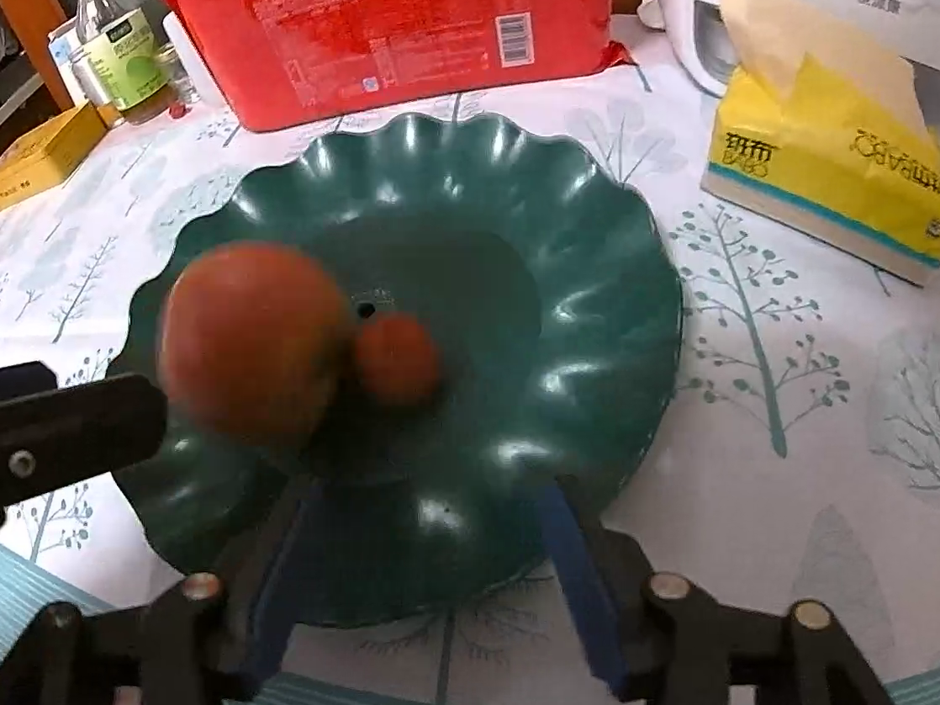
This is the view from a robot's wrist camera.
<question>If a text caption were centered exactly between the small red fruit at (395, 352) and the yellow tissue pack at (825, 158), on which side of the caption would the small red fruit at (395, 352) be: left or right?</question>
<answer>left</answer>
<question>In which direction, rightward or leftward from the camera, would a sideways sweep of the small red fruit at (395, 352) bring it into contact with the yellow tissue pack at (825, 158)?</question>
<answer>rightward</answer>
